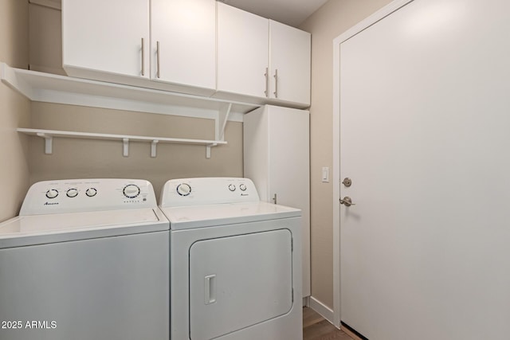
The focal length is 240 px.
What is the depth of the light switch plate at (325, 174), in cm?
193.0
